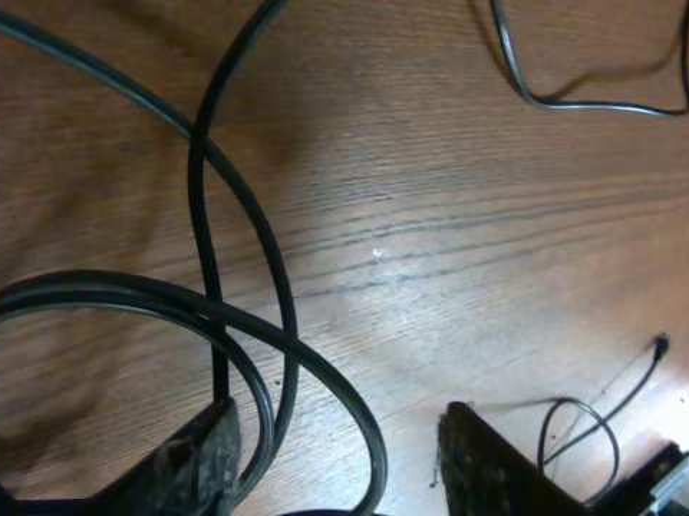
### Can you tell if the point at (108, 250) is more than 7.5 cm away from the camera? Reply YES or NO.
YES

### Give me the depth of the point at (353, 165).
~16.1 cm

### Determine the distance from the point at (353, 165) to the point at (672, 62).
~21.4 cm

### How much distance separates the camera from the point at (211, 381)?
~15.9 cm

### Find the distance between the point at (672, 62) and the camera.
~25.2 cm

